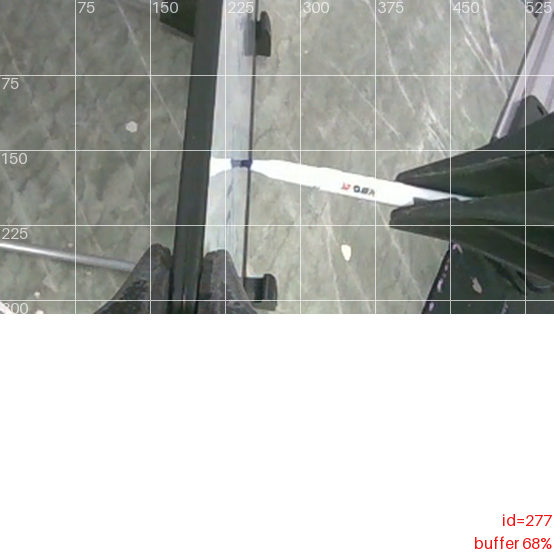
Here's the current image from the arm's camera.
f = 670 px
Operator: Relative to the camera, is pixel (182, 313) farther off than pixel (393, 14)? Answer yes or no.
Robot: No
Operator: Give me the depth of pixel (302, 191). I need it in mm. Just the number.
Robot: 417
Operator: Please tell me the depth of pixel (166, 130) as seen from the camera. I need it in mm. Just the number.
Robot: 366
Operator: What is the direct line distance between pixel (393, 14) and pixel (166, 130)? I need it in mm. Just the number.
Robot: 262
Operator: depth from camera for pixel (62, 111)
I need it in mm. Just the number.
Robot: 327
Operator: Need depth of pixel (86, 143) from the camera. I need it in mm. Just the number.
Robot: 330
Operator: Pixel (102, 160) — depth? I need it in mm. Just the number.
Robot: 332
